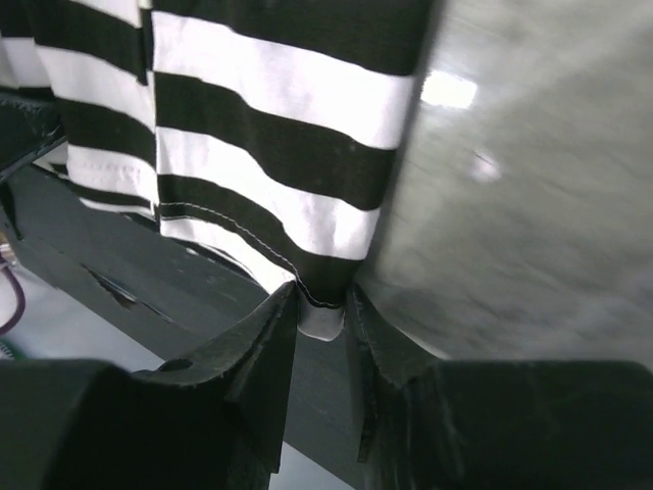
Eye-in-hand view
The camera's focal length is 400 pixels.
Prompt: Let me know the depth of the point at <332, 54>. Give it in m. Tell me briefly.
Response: The point at <332, 54> has a depth from the camera of 0.102 m.

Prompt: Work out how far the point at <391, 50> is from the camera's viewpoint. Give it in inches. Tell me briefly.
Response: From the lens, the point at <391, 50> is about 3.7 in away.

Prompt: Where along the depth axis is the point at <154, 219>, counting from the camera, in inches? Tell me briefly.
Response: The distance between the lens and the point at <154, 219> is 8.0 in.

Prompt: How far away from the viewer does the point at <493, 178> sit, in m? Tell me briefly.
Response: The z-distance from the camera to the point at <493, 178> is 0.102 m.

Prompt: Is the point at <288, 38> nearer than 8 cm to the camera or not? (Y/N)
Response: N

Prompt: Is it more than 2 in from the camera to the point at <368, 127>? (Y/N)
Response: Y

